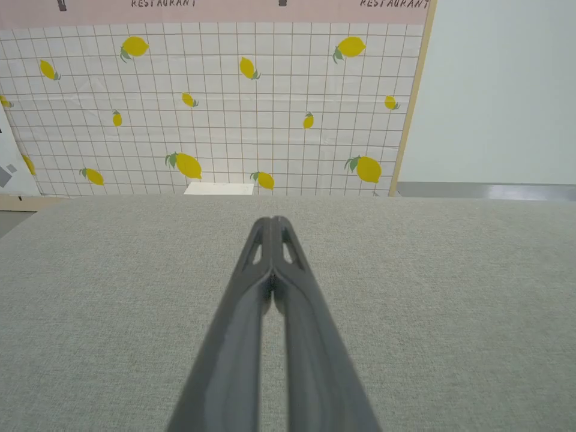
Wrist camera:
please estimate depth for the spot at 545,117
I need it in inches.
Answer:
43.7 inches
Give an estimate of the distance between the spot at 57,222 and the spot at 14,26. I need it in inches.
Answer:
31.2 inches
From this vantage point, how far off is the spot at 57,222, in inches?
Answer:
15.5 inches
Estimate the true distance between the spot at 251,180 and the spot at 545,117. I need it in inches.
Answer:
43.2 inches
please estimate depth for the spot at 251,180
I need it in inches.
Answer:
40.4 inches
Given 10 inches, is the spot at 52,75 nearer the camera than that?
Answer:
No
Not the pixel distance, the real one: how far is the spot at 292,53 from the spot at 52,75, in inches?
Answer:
28.9 inches
